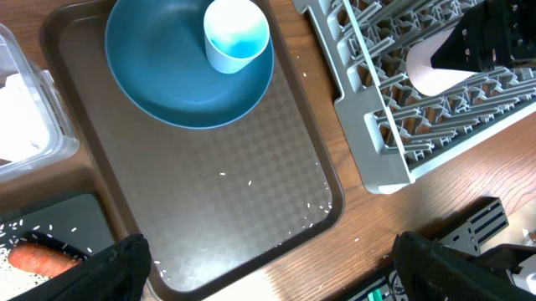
is it lined up with the light-blue cup at (235, 22) within 4.3 centimetres or not
no
Compute the distance along the gripper's forward axis from the finger tips to the white tissue at (25, 135).
19.9 centimetres
Is the separation between the tray at (226, 191) and the tool tip below 40 centimetres?
yes
does the gripper need to shift right to line up with the white tissue at (25, 135)
no
